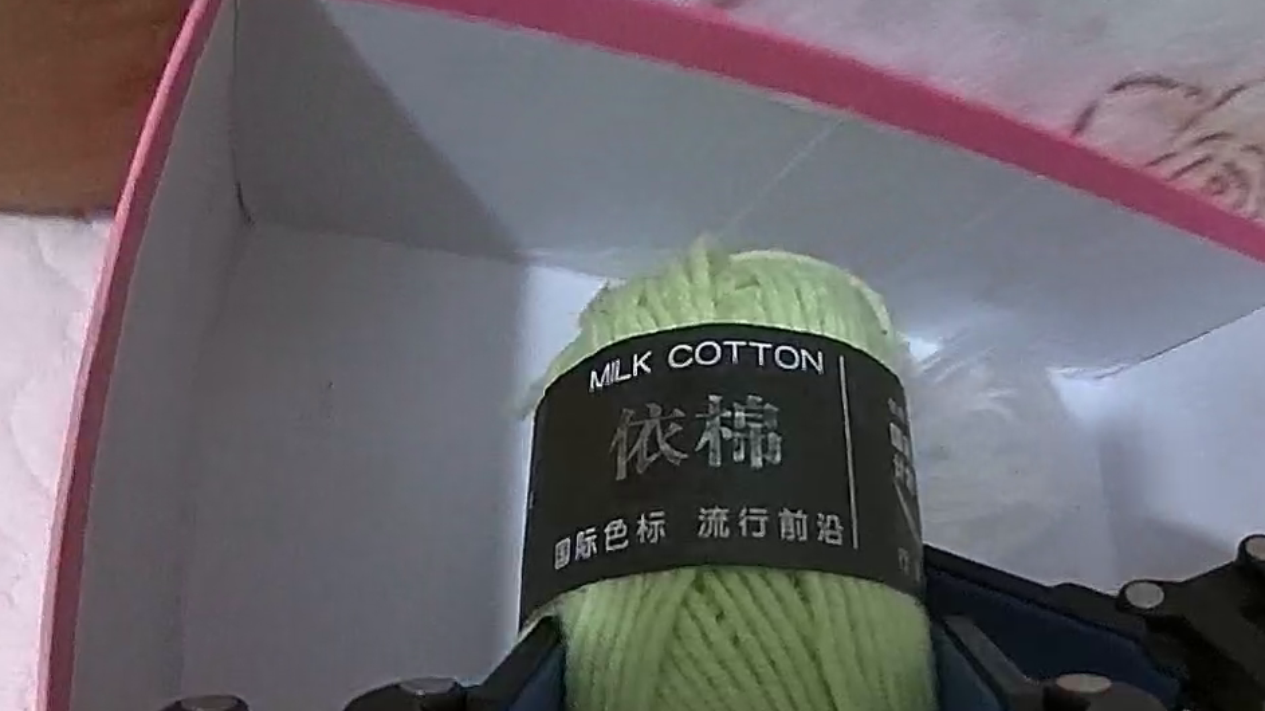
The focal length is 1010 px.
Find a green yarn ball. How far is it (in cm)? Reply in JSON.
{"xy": [734, 584], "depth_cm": 13.2}
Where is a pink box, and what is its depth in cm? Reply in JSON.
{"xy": [138, 332], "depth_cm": 13.4}
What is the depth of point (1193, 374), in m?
0.303
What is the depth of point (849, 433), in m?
0.145
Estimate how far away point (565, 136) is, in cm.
20.1
